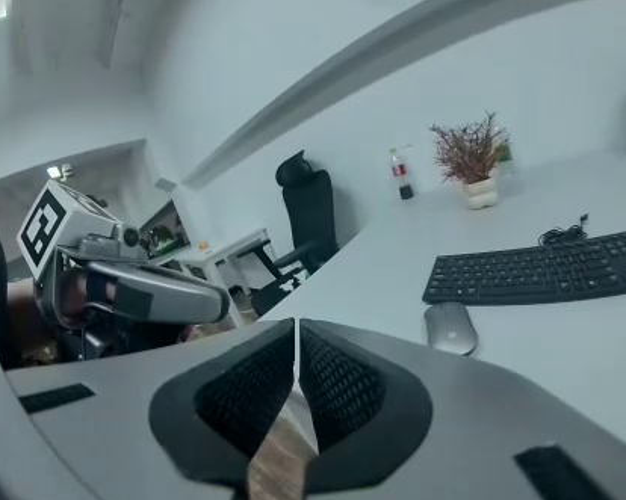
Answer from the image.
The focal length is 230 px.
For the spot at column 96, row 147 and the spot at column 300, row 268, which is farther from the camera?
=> The spot at column 96, row 147
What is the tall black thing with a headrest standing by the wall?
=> An office chair
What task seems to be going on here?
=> It isn't clear yet, but grippers are being held at a desk with nothing plainly being handled.
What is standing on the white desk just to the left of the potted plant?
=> A bottle with a red label is standing to the left of the plant.
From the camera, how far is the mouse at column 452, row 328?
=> Approx. 27 cm
